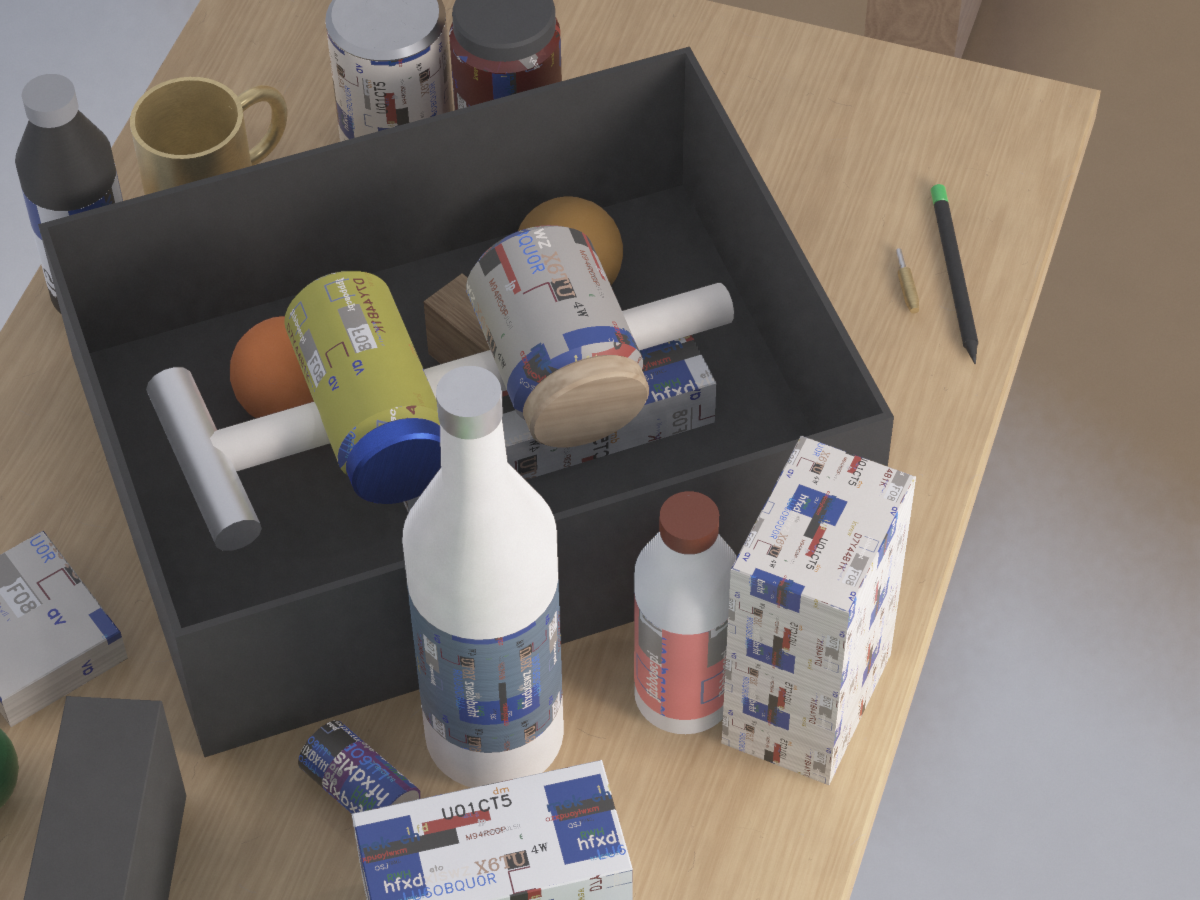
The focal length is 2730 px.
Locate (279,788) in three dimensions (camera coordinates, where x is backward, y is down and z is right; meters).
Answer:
(-1.477, 0.183, -0.173)

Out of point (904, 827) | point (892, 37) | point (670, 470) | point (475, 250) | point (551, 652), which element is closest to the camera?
point (551, 652)

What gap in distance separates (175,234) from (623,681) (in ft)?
1.231

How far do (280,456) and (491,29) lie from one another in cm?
30.8

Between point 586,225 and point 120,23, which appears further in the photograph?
point 120,23

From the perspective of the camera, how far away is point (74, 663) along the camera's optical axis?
149.7 cm

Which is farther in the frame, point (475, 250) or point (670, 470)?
point (475, 250)

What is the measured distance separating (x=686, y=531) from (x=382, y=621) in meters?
0.183

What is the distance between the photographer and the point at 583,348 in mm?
1503

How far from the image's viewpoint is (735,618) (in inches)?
54.66

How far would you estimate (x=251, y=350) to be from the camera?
1.578 m

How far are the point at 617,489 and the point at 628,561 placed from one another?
108mm

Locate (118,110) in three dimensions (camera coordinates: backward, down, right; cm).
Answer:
(-306.0, -38.0, -53.9)

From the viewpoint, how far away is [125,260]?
160.4 centimetres

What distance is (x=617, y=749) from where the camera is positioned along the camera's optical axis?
1.490 m

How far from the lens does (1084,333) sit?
2.856m

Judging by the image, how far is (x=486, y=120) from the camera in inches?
63.88

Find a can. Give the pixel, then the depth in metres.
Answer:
(388, 63), 1.660 metres
